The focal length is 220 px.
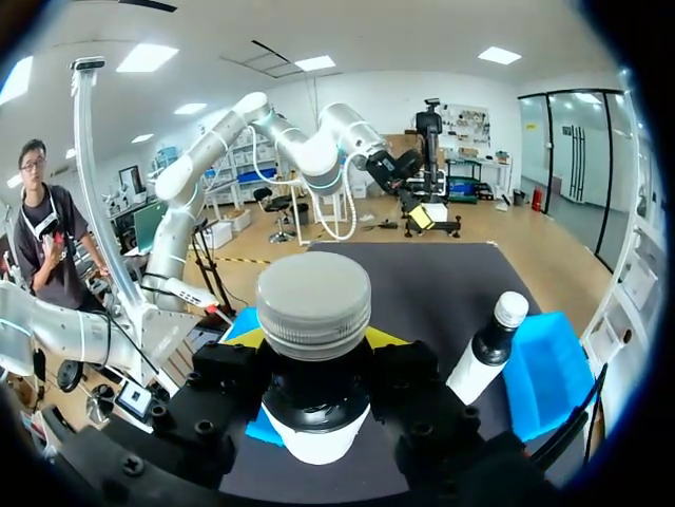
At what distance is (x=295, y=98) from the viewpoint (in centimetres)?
373.7

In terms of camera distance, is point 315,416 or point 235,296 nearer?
point 315,416

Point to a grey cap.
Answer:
(312, 301)

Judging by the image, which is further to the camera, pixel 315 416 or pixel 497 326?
pixel 497 326

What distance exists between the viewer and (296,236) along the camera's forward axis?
2.736 metres

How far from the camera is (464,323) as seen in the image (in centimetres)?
38.6

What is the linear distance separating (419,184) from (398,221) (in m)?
0.905

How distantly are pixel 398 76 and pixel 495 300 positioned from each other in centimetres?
445.1

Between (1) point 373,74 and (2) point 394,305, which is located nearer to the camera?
(2) point 394,305

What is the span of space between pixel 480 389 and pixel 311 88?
187.60 inches

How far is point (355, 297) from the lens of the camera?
3.02 inches

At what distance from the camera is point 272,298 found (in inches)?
3.01

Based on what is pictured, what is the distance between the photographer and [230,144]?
62.6 cm

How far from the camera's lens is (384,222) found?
289.3 centimetres

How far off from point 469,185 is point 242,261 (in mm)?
3993

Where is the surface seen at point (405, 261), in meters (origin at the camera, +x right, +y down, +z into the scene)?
(0.239, 0.042, 0.630)

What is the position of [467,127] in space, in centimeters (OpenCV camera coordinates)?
(283.5, -237.5, 327.9)

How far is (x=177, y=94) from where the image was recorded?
2.432 metres

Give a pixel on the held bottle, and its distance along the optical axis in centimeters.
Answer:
(487,346), 18.8 centimeters
